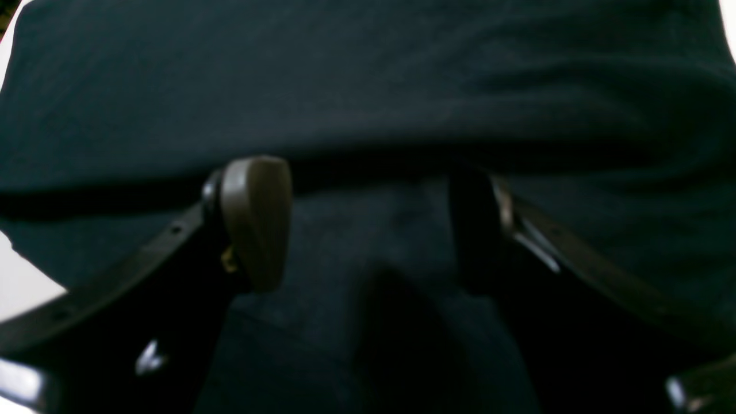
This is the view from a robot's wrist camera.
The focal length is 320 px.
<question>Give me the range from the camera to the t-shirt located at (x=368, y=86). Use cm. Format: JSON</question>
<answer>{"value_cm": 16.7}</answer>
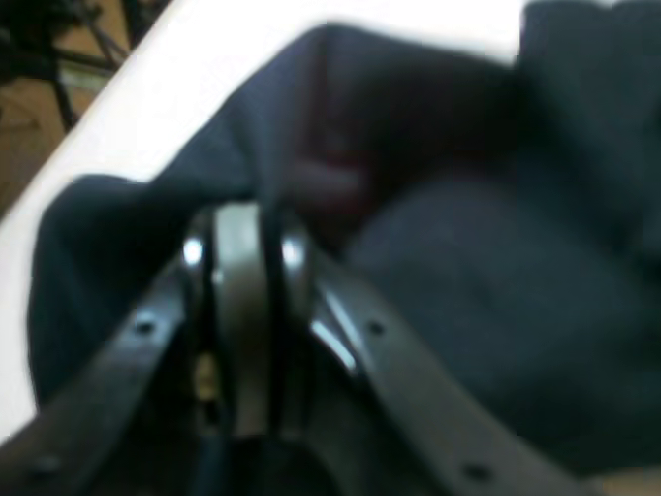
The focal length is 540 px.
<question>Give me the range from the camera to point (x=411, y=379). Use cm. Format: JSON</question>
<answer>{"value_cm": 7.1}</answer>
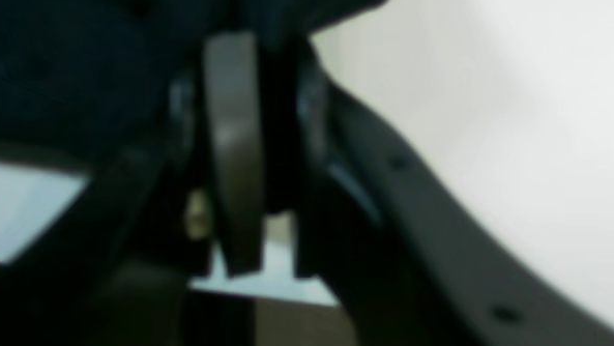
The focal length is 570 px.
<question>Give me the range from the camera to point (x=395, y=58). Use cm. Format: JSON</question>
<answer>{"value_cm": 13.1}</answer>
